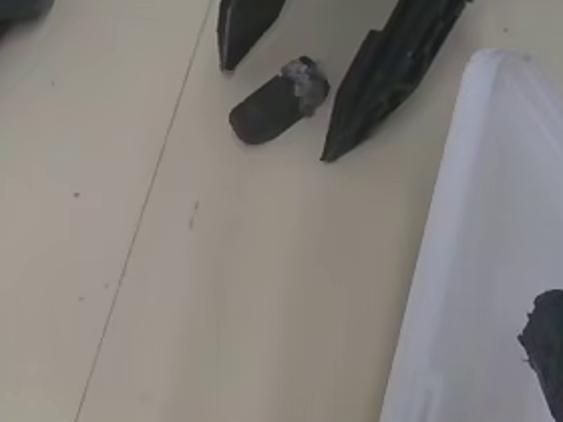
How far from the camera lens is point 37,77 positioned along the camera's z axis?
37.8 cm

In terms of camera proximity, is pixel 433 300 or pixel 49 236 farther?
pixel 49 236

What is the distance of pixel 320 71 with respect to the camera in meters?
0.306

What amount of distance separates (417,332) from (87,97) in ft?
0.824

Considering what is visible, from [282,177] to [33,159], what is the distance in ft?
0.407

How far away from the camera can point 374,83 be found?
0.891 feet

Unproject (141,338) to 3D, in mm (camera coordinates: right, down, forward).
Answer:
(-51, 46, 281)

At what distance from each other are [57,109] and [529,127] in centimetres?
23.6

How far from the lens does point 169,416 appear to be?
0.860 feet

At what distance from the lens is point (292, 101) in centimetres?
30.0

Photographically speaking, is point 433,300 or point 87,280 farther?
point 87,280

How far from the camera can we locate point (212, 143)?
0.317m

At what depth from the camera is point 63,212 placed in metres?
0.326

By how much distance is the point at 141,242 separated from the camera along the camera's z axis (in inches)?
11.97

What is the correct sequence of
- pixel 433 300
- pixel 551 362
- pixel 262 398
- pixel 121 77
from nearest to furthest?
pixel 551 362 → pixel 433 300 → pixel 262 398 → pixel 121 77

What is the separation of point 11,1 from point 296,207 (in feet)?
0.626

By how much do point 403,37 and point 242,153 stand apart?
8.0 centimetres

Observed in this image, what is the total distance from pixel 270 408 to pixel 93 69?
19.3cm

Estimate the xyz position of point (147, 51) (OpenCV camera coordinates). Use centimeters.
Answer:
(-6.2, -7.3, 36.0)

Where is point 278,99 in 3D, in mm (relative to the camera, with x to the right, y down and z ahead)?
(-2, -41, 299)

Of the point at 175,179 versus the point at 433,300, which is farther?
the point at 175,179

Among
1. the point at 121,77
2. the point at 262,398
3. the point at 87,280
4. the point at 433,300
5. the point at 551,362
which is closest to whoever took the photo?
the point at 551,362

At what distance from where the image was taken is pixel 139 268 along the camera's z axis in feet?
0.978
